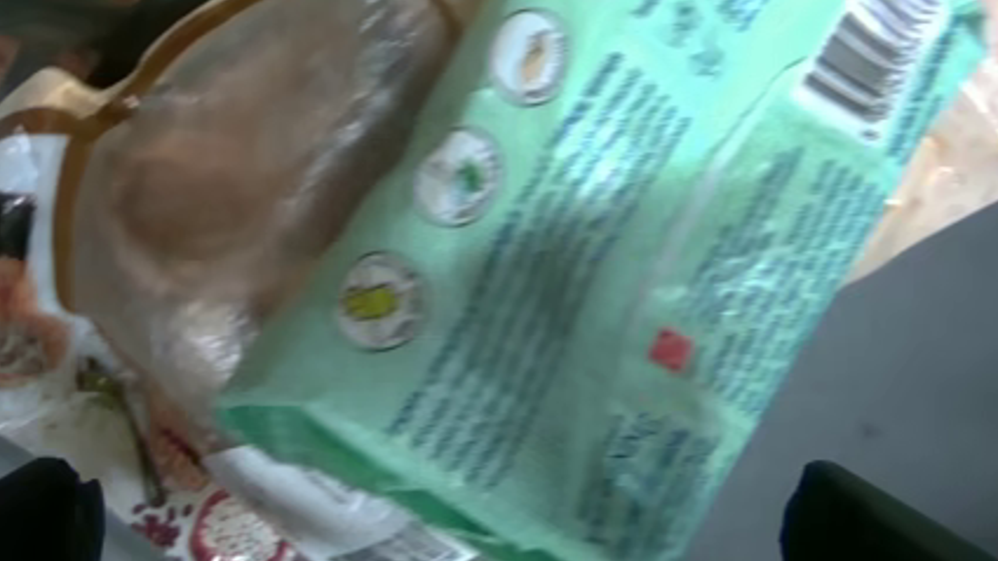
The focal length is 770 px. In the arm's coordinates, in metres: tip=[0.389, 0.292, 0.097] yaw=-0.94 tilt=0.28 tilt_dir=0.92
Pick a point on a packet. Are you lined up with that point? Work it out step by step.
Packet: pixel (524, 357)
Spot straight below the gripper: (412, 482)
Error right in the image ≈ 0.013 m
Error up in the image ≈ 0.015 m
Image right, in the arm's axes = (cos(yaw), sin(yaw)) = (cos(-0.94), sin(-0.94)) = (0.590, -0.808)
Image up, in the arm's axes = (-sin(yaw), cos(yaw)) = (0.808, 0.590)
Move = error right × image right + error up × image up = 0.013 × (0.590, -0.808) + 0.015 × (0.808, 0.590) = (0.020, -0.002) m
Target = tip + move = (0.389, 0.292) + (0.020, -0.002) = (0.409, 0.290) m
Distance to move = √(0.020² + (-0.002)²) = 0.02010 m
Lined up (within 0.02 m)? 0.02010 ≥ 0.02, so no
